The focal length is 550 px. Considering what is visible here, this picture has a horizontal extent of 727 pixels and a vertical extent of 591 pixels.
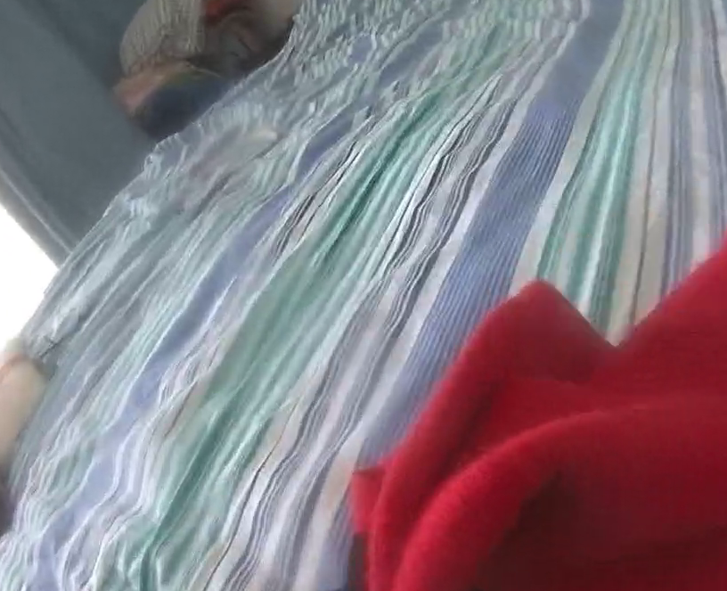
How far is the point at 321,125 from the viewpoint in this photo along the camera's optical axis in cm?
70.1

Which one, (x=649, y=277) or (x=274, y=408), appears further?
(x=274, y=408)

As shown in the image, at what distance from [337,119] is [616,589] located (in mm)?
647

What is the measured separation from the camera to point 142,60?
1.74m

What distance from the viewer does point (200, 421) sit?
1.222ft

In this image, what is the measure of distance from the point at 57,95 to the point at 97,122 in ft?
0.59

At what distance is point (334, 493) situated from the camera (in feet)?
0.86

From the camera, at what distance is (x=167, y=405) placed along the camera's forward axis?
41.2cm

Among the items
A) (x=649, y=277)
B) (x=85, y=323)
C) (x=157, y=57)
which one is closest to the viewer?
(x=649, y=277)

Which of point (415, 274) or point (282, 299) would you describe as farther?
point (282, 299)

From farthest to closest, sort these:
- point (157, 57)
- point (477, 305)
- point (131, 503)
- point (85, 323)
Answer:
point (157, 57) > point (85, 323) > point (131, 503) > point (477, 305)

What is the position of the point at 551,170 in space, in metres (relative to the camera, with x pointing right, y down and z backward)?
(0.130, -0.092, -0.366)

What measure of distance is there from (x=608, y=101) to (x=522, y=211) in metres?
0.16

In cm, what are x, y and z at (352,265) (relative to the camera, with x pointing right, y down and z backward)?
(-0.8, -2.2, -40.6)

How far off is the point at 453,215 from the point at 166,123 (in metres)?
1.70

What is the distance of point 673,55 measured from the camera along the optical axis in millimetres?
423

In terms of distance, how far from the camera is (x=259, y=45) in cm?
195.4

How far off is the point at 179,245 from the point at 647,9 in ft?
2.13

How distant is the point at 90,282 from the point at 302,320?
1.937 feet

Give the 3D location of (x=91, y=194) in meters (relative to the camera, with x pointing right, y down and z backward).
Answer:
(-0.898, -0.370, -1.655)

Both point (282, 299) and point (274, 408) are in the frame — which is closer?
point (274, 408)

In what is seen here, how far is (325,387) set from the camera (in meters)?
0.32

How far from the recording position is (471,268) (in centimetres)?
33.2
